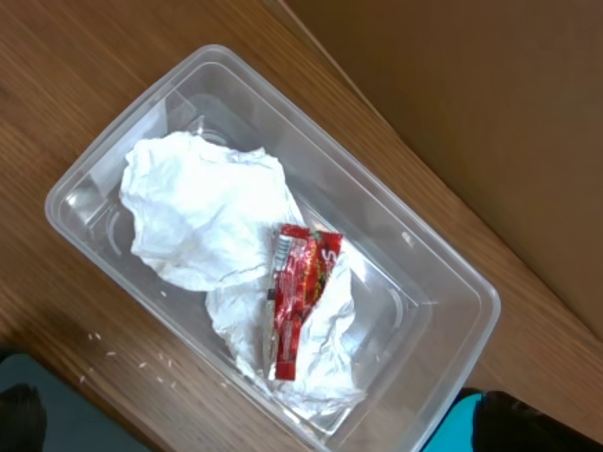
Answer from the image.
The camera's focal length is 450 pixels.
The red wrapper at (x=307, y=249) lies ahead of the gripper tips, along the gripper axis, by 29 cm.
I need to move sideways to line up with the red wrapper, and the move is 4 cm right.
